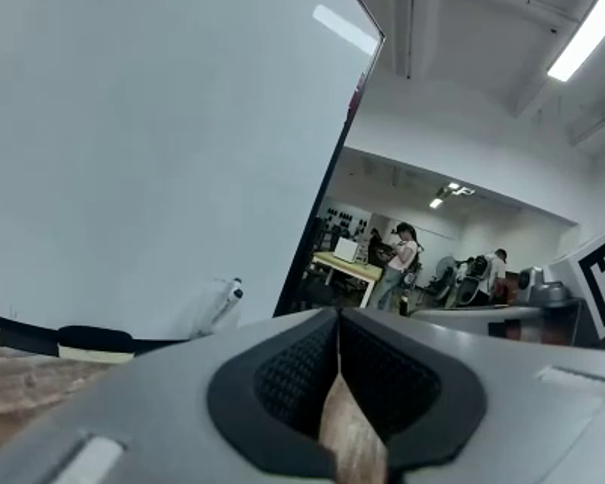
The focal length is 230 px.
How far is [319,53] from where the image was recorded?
0.383 meters

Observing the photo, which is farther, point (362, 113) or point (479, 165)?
point (362, 113)

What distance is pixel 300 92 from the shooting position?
398 millimetres

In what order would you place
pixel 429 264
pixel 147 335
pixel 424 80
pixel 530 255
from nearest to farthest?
pixel 147 335
pixel 424 80
pixel 530 255
pixel 429 264

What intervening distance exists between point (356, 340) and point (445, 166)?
2937 mm

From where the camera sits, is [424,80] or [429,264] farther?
[429,264]

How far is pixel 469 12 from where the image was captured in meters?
1.109

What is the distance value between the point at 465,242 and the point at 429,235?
74.5cm

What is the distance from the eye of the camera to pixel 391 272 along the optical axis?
9.406 ft

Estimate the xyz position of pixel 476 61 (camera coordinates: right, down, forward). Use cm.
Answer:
(196.0, -201.8, 161.2)

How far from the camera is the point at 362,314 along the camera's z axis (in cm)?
10.2

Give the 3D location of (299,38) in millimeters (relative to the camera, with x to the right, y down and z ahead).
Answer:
(-19, -401, 344)

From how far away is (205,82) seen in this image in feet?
0.957

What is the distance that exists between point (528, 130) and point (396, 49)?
6.689ft

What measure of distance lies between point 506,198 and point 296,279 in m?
2.967

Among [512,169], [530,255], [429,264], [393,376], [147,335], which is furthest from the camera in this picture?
[429,264]

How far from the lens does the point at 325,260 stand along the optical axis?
2.679 m

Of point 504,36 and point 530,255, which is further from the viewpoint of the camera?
point 530,255

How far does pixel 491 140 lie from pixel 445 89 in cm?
91.9

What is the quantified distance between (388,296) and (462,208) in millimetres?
2493

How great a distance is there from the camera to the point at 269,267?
1.661 feet

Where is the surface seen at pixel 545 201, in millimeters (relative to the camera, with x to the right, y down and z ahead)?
(2912, -353, 1818)

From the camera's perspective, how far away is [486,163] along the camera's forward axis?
209.0cm
